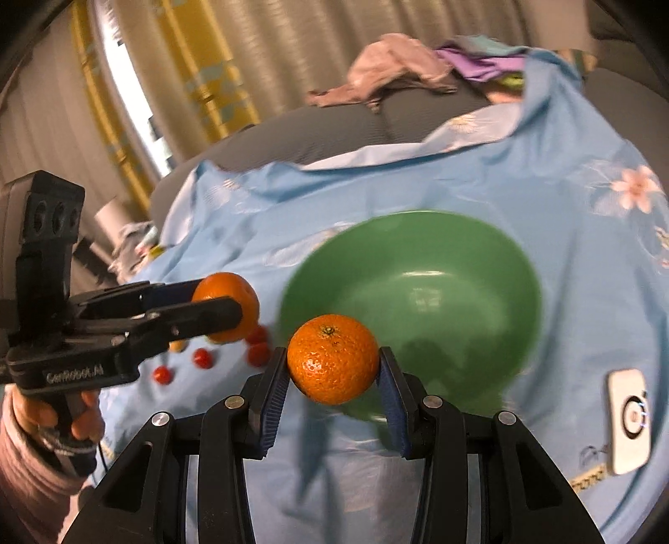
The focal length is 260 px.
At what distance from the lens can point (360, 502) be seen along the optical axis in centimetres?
13.8

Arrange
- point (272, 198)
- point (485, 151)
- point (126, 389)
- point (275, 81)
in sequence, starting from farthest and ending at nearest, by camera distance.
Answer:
point (275, 81) → point (272, 198) → point (485, 151) → point (126, 389)

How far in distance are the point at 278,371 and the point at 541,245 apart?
0.34 metres

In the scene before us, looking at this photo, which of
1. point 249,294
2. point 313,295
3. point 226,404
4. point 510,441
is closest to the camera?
point 510,441

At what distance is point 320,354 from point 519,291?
0.18 meters

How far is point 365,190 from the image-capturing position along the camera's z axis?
1.548ft

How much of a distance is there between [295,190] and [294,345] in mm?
529

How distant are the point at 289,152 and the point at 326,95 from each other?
19.8 centimetres

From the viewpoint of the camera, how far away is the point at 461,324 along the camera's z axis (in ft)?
0.73

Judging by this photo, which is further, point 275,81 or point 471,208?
point 275,81

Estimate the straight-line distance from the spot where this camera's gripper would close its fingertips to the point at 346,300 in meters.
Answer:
0.14

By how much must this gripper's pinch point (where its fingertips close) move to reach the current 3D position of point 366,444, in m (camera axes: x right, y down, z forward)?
(0.025, 0.086, 0.044)

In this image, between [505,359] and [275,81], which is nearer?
[505,359]

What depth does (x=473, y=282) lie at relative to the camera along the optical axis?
0.23 metres

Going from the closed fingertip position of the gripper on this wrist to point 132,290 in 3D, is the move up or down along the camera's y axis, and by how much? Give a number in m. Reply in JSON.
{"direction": "up", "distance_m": 0.034}

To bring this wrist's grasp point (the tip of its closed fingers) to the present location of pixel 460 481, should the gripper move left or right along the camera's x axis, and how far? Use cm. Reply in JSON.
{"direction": "right", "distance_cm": 3.0}

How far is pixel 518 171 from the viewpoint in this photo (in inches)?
14.75

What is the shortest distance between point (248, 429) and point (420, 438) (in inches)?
2.06

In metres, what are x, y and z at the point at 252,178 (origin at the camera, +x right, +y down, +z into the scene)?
(-0.187, -0.252, 0.539)

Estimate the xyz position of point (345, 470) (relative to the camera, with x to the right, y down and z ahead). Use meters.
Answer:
(0.010, 0.140, 0.160)

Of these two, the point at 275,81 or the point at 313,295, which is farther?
the point at 275,81

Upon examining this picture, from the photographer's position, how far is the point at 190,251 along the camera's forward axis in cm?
55.7

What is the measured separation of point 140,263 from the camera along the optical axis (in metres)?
0.70

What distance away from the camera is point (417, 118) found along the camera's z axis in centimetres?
46.4

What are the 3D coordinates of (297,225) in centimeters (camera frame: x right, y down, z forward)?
(-6.6, -11.4, 46.5)

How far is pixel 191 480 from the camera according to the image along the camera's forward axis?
17.1 centimetres
